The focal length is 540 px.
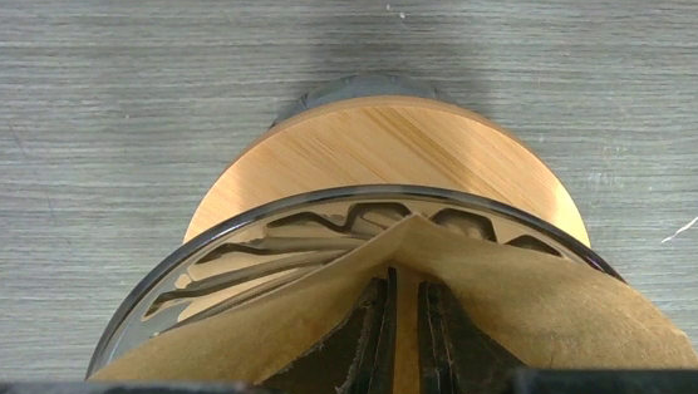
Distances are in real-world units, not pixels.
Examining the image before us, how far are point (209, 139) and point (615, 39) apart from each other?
0.182m

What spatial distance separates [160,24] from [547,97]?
165mm

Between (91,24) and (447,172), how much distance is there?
0.559ft

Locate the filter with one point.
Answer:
(542,308)

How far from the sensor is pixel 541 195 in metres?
0.139

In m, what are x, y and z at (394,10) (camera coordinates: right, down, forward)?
(0.019, -0.076, 0.224)

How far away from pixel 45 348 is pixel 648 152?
32.1 centimetres

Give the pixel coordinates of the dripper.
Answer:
(217, 246)

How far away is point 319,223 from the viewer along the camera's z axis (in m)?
0.128

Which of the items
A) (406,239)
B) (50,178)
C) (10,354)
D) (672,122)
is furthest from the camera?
(10,354)

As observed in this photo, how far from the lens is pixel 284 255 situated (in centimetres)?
13.0

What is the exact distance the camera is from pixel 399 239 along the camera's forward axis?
4.93 inches

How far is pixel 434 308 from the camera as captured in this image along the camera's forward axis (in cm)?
11.1

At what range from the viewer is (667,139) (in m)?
0.238

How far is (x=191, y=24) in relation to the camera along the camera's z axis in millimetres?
231

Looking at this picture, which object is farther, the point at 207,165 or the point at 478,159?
the point at 207,165

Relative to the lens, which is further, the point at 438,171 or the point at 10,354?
the point at 10,354

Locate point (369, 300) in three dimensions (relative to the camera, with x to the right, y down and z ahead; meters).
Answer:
(0.005, 0.022, 0.117)

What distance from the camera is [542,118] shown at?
23.8 cm
